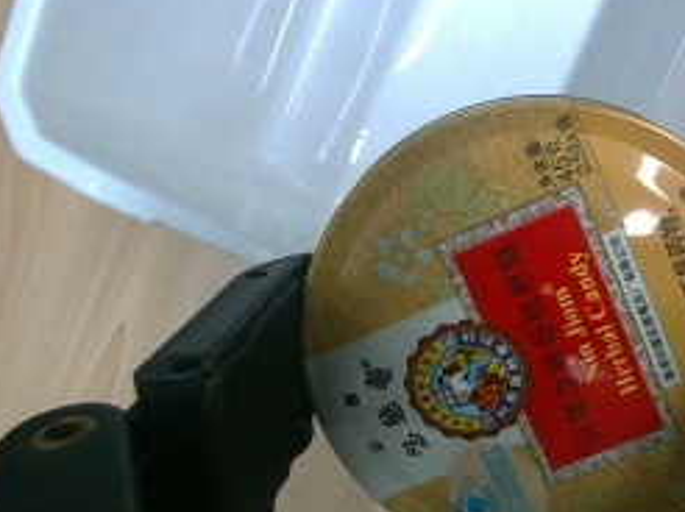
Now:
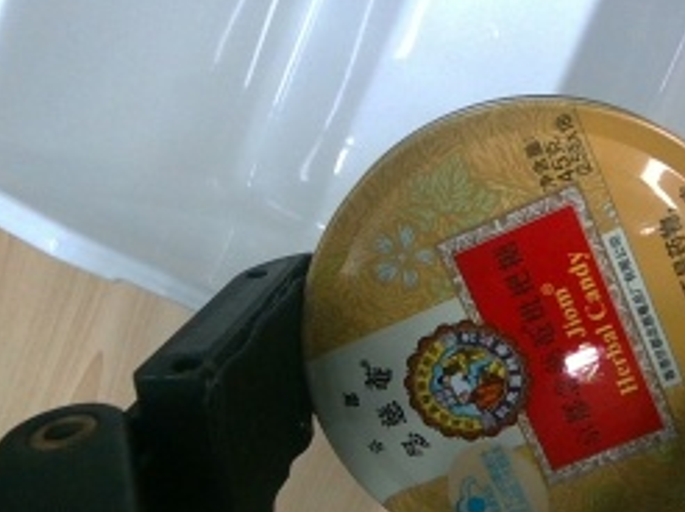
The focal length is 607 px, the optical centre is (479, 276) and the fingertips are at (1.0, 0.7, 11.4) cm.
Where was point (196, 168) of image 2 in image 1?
[223, 144]
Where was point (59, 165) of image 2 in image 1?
[100, 122]
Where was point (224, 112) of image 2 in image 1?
[244, 104]
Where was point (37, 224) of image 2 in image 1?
[81, 170]
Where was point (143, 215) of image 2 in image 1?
[175, 175]
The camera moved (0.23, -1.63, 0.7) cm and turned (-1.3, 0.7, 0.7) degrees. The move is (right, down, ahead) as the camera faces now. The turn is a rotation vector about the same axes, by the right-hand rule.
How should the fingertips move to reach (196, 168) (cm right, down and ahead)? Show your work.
In image 1: (223, 144)
Lens distortion: small
With the camera's turn undone = (223, 144) rotated by (1.3, -0.7, -0.7) degrees = (211, 132)
Shift in y = 132 - 168 = -36 px
Pixels from centre = 132 - 276 = -144 px
Depth = (focal length * move down - pixels from centre * move ahead) / shift = (607 * (-1.63) - (-144) * 0.7) / (-36) = (-989.41 - (-100.8)) / (-36) = -888.61 / (-36) = 24.7 cm
Right of the camera = (x - centre x) * depth / focal length = (196 - 479) * 24.7 / 607 = -11.5 cm
Down from the camera = (y - centre y) * depth / focal length = (168 - 276) * 24.7 / 607 = -4.4 cm
From the fingertips = (right, down, depth) - fingertips = (-11.5, -4.4, 24.7) - (1.0, 0.7, 11.4) = (-12.5, -5.1, 13.3) cm
Would the fingertips close on that exact spot? no
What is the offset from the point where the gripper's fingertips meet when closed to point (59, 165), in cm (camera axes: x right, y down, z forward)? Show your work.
In image 1: (100, 122)
Lens distortion: small
With the camera's turn undone = (100, 122) rotated by (1.3, -0.7, -0.7) degrees = (85, 111)
Shift in y = 111 - 165 = -54 px
Pixels from centre = 111 - 276 = -165 px
Depth = (focal length * move down - pixels from centre * move ahead) / shift = (607 * (-1.63) - (-165) * 0.7) / (-54) = (-989.41 - (-115.5)) / (-54) = -873.91 / (-54) = 16.2 cm
Right of the camera = (x - centre x) * depth / focal length = (59 - 479) * 16.2 / 607 = -11.2 cm
Down from the camera = (y - centre y) * depth / focal length = (165 - 276) * 16.2 / 607 = -3.0 cm
From the fingertips = (right, down, depth) - fingertips = (-11.2, -3.0, 16.2) - (1.0, 0.7, 11.4) = (-12.2, -3.7, 4.8) cm
Would the fingertips close on that exact spot? no
